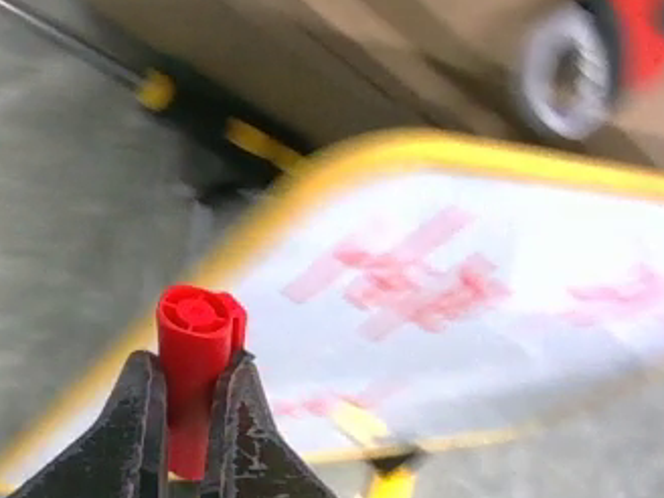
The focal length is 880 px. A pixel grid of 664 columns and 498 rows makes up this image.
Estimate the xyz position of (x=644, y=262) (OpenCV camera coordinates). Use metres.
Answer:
(0.105, 0.005, 0.308)

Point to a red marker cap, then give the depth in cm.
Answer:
[201, 330], 13.0 cm

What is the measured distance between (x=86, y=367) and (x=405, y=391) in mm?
153

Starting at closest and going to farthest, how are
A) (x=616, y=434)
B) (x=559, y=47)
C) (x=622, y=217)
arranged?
(x=559, y=47) → (x=622, y=217) → (x=616, y=434)

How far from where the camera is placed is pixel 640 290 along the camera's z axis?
0.340m

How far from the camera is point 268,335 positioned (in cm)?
27.2

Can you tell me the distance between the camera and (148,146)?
1.364 feet

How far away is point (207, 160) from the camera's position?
0.438 m

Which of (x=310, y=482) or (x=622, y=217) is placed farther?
(x=622, y=217)

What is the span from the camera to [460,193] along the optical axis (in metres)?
0.216

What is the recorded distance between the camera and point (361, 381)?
0.358 meters

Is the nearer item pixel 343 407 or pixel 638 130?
pixel 638 130

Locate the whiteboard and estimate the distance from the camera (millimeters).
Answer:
(598, 290), 325 millimeters

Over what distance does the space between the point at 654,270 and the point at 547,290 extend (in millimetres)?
43

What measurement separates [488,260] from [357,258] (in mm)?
50

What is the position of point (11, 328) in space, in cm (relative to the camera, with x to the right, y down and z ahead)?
(-14.6, 3.6, 38.4)

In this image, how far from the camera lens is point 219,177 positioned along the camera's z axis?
445mm

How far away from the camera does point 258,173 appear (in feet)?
1.450

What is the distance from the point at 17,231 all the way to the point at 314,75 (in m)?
0.163
